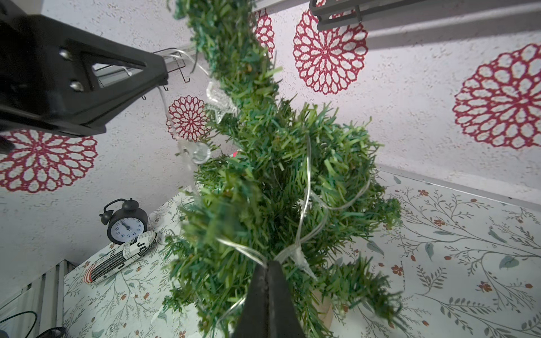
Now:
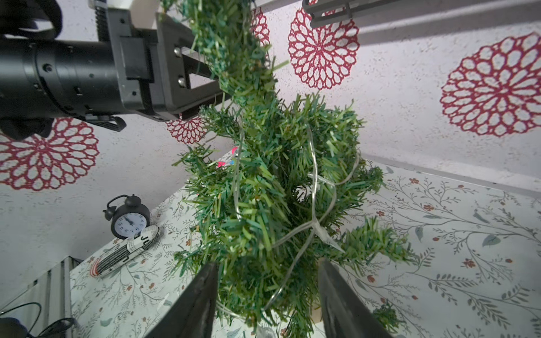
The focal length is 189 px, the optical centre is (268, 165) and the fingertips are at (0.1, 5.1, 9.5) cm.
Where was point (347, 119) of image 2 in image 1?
[354, 139]
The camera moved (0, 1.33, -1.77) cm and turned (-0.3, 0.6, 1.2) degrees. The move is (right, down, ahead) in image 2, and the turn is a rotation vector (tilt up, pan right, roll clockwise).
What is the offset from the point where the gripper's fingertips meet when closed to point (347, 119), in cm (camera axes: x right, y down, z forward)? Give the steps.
Same point in image 1: (354, 139)
Lens distortion: small, but non-square pixels can throw off triangulation
Depth by eye ≈ 16.0 cm
Right of the camera ≈ 6.7 cm
Down from the camera ≈ -3.6 cm
Offset = (right, down, depth) - fingertips = (6.7, -3.6, 16.0) - (0.1, 5.1, 9.5) = (6.6, -8.7, 6.5) cm
Between the fingers? no
